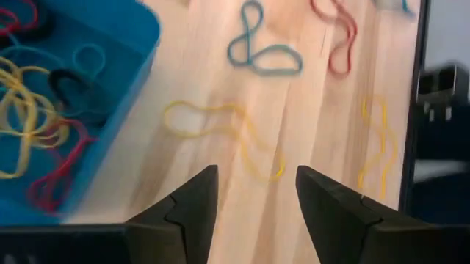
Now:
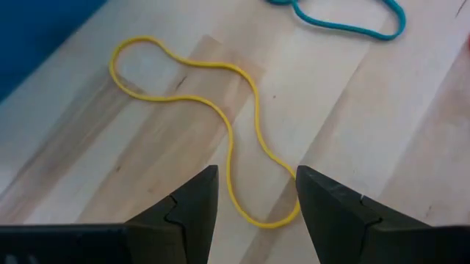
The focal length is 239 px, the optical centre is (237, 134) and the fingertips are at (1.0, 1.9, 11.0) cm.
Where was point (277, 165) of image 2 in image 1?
[266, 152]
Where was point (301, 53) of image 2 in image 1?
[261, 89]
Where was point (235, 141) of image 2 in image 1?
[243, 147]
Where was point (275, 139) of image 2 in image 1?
[262, 139]
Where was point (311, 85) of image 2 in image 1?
[270, 105]
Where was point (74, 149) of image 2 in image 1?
[159, 178]
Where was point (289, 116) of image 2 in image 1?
[265, 124]
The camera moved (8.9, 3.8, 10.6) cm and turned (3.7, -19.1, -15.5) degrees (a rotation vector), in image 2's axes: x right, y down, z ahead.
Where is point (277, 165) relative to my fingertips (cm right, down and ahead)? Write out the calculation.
Match in image 1: (266, 152)
Lens distortion: small
Corrected for the turn = (266, 152) rotated by (-3.7, 19.1, 15.5) degrees = (344, 190)
Disparity in x = 344 - 277 = 67 px
Pixels from centre = 344 - 237 = 107 px
Depth = (focal length * move right - pixels from centre * move ahead) / disparity = (239 * 8.9 - 107 * 10.6) / 67 = (2127.1 - 1134.2) / 67 = 992.9 / 67 = 14.8 cm
Right of the camera = (x - centre x) * depth / focal length = (277 - 237) * 14.8 / 239 = 2.5 cm
Down from the camera = (y - centre y) * depth / focal length = (165 - 134) * 14.8 / 239 = 1.9 cm
From the fingertips = (right, down, depth) - fingertips = (2.5, 1.9, 14.8) - (1.0, 1.9, 11.0) = (1.5, 0.0, 3.8) cm
Would the fingertips close on that exact spot? no
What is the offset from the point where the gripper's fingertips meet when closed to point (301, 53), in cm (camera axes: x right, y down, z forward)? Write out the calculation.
Match in image 1: (261, 89)
Lens distortion: small
Corrected for the turn = (261, 89) rotated by (-3.7, 19.1, 15.5) degrees = (357, 121)
Disparity in y = 121 - 53 = 68 px
Pixels from centre = 121 - 134 = -13 px
Depth = (focal length * move down - pixels from centre * move ahead) / disparity = (239 * 3.8 - (-13) * 10.6) / 68 = (908.2 - (-137.8)) / 68 = 1046 / 68 = 15.4 cm
Right of the camera = (x - centre x) * depth / focal length = (301 - 237) * 15.4 / 239 = 4.1 cm
Down from the camera = (y - centre y) * depth / focal length = (53 - 134) * 15.4 / 239 = -5.2 cm
From the fingertips = (right, down, depth) - fingertips = (4.1, -5.2, 15.4) - (1.0, 1.9, 11.0) = (3.1, -7.1, 4.4) cm
Would the fingertips close on that exact spot? no
